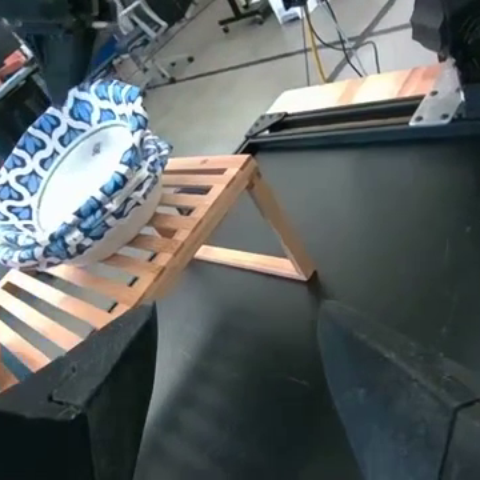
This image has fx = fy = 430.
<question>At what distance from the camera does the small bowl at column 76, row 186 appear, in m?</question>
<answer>About 0.427 m.</answer>
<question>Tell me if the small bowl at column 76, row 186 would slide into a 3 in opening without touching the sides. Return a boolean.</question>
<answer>False</answer>
